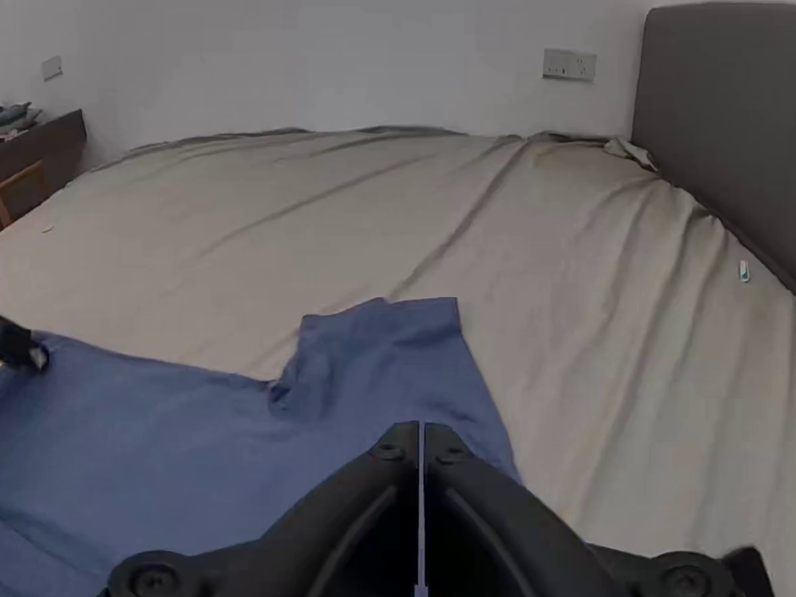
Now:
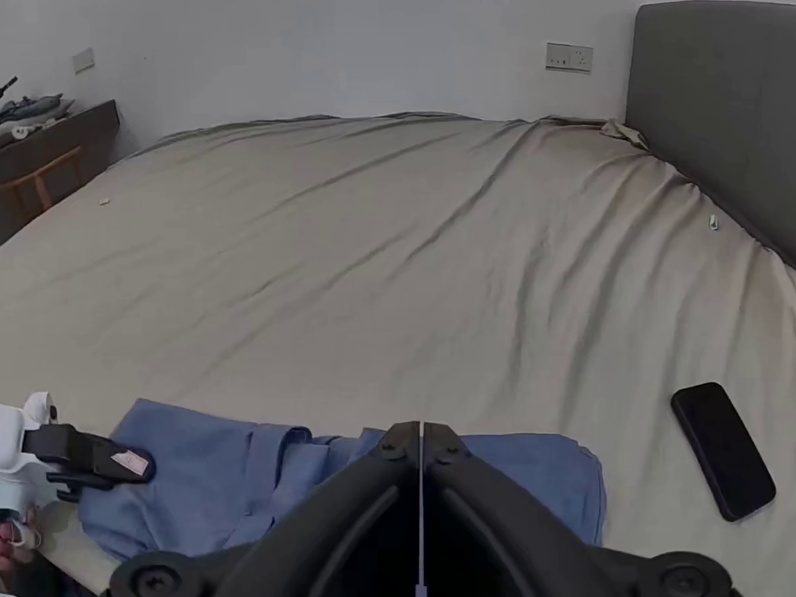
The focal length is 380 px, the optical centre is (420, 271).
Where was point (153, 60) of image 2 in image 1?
[120, 67]
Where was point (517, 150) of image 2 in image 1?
[509, 171]
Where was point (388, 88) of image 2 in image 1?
[366, 99]
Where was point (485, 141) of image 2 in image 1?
[473, 160]
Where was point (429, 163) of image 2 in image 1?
[400, 190]
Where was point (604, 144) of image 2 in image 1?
[609, 165]
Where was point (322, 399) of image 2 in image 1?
hidden
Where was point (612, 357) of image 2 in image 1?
[620, 511]
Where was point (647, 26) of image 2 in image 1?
[657, 31]
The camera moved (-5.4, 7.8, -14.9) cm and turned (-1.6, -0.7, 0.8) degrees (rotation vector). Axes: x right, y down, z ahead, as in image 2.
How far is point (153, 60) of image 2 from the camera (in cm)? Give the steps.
Match in image 1: (120, 67)
Lens distortion: too large to triangulate
Estimated depth ≈ 122.5 cm
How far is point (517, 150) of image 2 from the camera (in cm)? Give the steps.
Match in image 1: (509, 171)
Lens distortion: small
Corrected for the turn = (509, 171) rotated by (1.6, 0.7, -0.8) degrees = (513, 158)
Shift in y = 158 − 150 = 8 px, too small to triangulate
Estimated depth ≈ 97.2 cm
